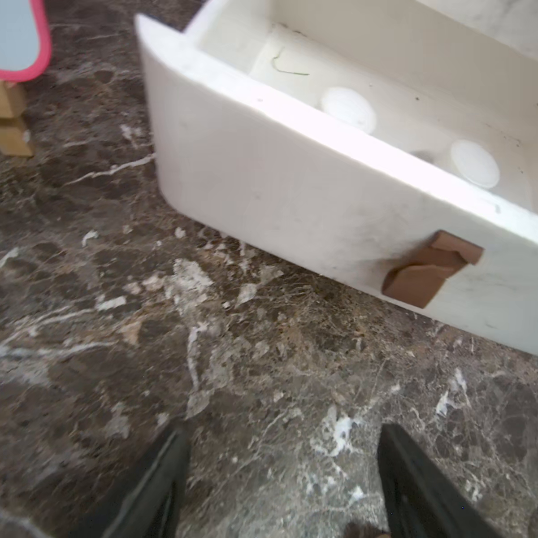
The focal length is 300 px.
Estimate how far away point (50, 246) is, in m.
0.205
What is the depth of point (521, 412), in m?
0.251
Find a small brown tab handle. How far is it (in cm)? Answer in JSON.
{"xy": [414, 281], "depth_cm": 12.8}
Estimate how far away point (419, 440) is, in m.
0.218
